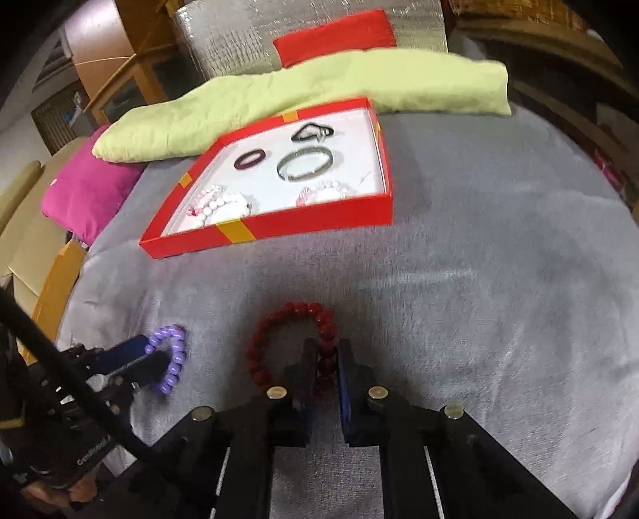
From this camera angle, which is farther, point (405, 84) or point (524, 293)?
point (405, 84)

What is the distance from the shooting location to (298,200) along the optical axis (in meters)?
0.213

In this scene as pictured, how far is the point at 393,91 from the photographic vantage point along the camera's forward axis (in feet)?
0.914

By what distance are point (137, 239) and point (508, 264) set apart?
1.448 feet

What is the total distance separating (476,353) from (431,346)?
27 millimetres

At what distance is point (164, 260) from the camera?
0.234m

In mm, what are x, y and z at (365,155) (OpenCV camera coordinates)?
(44, -134, 236)

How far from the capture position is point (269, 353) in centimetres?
14.4

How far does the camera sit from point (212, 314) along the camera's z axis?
172mm

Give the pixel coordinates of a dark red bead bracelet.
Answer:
(279, 332)

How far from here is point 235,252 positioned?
20.3 cm

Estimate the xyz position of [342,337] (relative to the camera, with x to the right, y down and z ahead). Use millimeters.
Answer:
(11, 32, 138)

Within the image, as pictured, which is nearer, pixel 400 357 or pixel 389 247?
pixel 400 357

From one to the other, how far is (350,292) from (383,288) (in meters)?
0.020

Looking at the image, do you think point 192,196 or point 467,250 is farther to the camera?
point 192,196

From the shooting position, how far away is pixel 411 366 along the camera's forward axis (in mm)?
120

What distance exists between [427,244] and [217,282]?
0.165 m

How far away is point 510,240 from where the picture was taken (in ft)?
0.479
